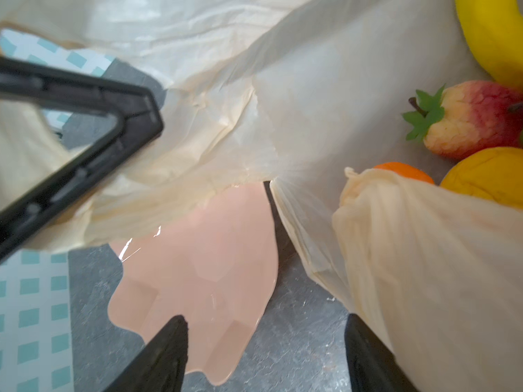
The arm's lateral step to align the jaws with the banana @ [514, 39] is 0.162 metres to the right.
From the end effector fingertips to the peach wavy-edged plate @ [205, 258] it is 0.227 metres.
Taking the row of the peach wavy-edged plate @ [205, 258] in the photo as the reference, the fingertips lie below it.
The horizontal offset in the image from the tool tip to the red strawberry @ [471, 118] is 0.131 metres to the right.
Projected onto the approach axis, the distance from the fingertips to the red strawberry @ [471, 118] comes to 0.089 metres.
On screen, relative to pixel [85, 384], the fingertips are higher.
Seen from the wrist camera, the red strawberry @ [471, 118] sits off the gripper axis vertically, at 0.064 metres up.
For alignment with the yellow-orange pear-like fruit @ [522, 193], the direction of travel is right.
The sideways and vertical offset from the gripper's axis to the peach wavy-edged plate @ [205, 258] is 0.077 metres to the left and 0.116 metres down.
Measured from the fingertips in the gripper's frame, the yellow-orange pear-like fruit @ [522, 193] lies 0.131 metres to the right, 0.037 metres up and 0.043 metres forward.
